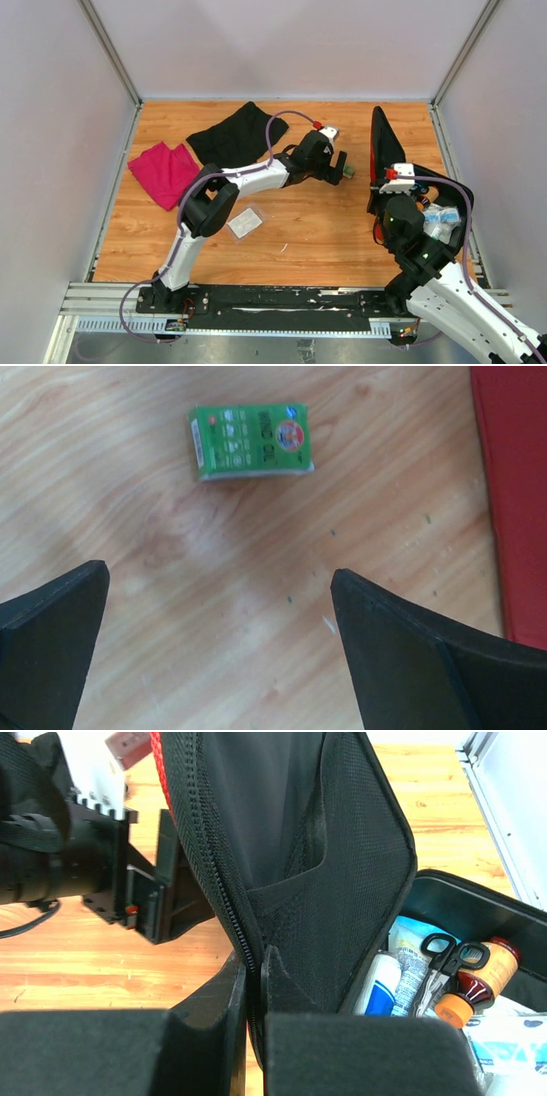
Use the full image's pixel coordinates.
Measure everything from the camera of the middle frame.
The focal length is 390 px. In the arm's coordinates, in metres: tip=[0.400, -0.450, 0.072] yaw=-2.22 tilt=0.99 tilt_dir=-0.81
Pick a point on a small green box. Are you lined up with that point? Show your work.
Small green box: at (249, 441)
Going straight down, the gripper lands at: (194, 572)
Gap right in the image ≈ 0.022 m
Gap up in the image ≈ 0.064 m
Image right, in the arm's axes = (cos(yaw), sin(yaw)) = (cos(-2.22), sin(-2.22)) = (-0.605, -0.797)
Image up, in the arm's axes = (-sin(yaw), cos(yaw)) = (0.797, -0.605)
Move = gap right · image right + gap up · image up = 0.022 · (-0.605, -0.797) + 0.064 · (0.797, -0.605) = (0.038, -0.056) m
Target = tip + move = (0.400, -0.450) + (0.038, -0.056) = (0.438, -0.506) m
Length of the move = √(0.038² + (-0.056)²) = 0.068 m
Lined up (within 0.02 m)? 0.068 ≥ 0.02, so no
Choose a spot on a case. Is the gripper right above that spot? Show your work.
Case: at (544, 468)
Going straight down, the gripper lands at: (194, 572)
Gap right in the image ≈ 0.186 m
Gap up in the image ≈ 0.059 m
Image right, in the arm's axes = (cos(yaw), sin(yaw)) = (cos(-2.22), sin(-2.22)) = (-0.605, -0.797)
Image up, in the arm's axes = (-sin(yaw), cos(yaw)) = (0.797, -0.605)
Move = gap right · image right + gap up · image up = 0.186 · (-0.605, -0.797) + 0.059 · (0.797, -0.605) = (-0.066, -0.184) m
Target = tip + move = (0.400, -0.450) + (-0.066, -0.184) = (0.334, -0.634) m
Length of the move = √((-0.066)² + (-0.184)²) = 0.195 m
Lined up (within 0.02 m)? 0.195 ≥ 0.02, so no
